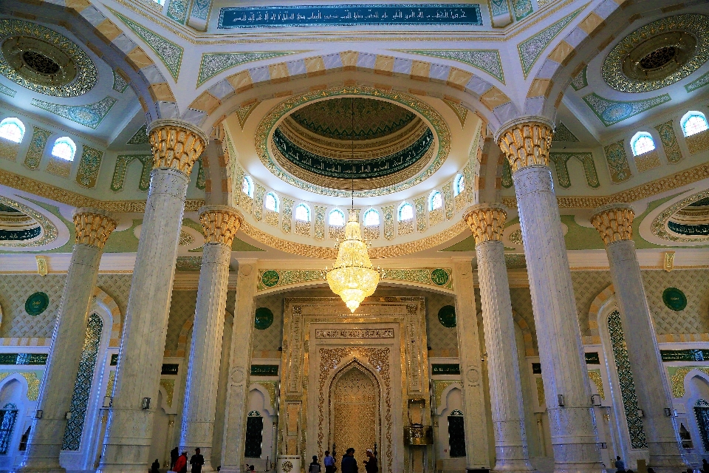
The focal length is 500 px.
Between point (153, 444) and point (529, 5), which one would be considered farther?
point (153, 444)

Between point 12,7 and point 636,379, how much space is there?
988 cm

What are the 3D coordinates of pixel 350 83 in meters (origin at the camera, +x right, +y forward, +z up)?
(-0.06, 7.12, 2.19)

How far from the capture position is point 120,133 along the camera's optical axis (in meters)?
8.71

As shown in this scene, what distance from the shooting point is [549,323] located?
17.1 feet

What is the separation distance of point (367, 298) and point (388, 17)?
23.5 ft

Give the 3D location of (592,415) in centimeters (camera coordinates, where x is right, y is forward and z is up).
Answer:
(233, 485, -175)

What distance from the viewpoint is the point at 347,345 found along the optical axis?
1242 cm

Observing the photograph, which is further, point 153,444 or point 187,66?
point 153,444

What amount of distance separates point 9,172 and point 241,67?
4397 mm

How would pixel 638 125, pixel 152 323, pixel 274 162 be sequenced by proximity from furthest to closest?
pixel 274 162, pixel 638 125, pixel 152 323

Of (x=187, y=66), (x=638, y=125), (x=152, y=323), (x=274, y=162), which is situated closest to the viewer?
(x=152, y=323)

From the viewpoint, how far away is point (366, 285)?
8844mm

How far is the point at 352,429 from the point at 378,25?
360 inches

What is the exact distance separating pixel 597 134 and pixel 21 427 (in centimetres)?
1351

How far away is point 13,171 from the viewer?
809 cm

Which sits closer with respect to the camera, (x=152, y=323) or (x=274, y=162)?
(x=152, y=323)

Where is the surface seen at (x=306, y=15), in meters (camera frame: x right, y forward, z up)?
(-0.70, 7.21, 3.21)

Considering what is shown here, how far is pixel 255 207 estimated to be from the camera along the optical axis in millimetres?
10438

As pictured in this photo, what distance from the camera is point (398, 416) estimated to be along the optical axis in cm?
1172

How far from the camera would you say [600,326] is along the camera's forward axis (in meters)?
12.0

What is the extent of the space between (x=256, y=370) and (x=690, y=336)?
10224mm

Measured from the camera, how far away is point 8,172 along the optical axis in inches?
316
